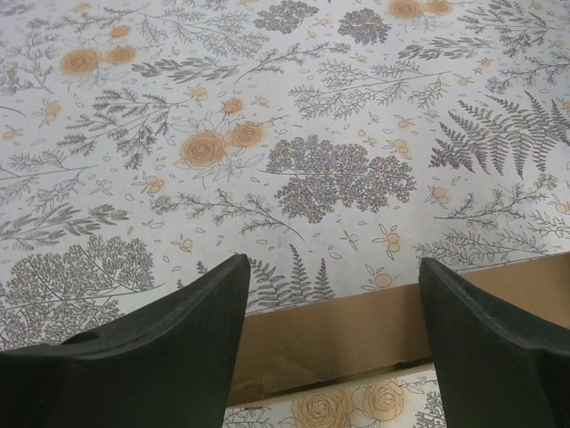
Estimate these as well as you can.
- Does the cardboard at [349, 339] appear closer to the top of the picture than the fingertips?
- No.
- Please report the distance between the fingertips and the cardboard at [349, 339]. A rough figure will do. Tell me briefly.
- The fingertips are 3 centimetres from the cardboard.
